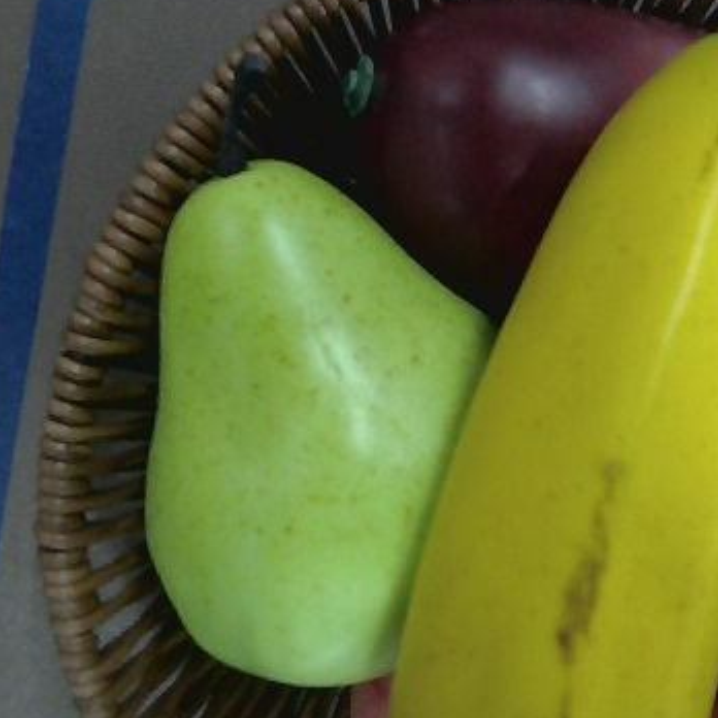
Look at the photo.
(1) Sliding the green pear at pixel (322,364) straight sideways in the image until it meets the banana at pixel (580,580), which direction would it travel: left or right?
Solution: Right
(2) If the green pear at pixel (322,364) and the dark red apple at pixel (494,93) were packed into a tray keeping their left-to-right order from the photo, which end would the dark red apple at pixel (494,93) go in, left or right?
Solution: Right
